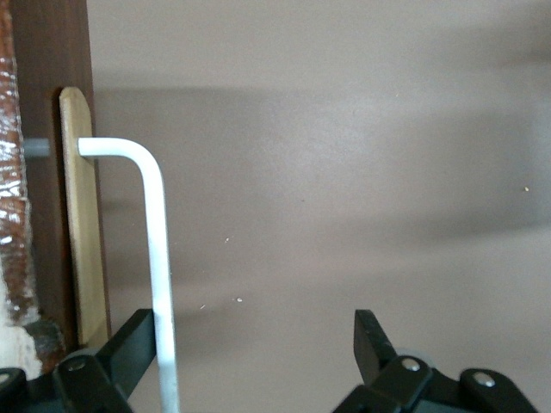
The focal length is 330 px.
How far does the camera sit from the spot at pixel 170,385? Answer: 13.5 cm
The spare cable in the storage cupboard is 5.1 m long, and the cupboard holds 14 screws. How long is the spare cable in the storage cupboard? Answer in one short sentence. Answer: The spare cable is 5.1 m long.
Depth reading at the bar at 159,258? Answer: 13.0 cm
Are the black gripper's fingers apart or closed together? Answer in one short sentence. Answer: The gripper's fingers are apart.
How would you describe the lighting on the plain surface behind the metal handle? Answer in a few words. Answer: Dim, with soft shadows.
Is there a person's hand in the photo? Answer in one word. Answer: No
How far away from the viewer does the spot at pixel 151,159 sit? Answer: 13.0 cm
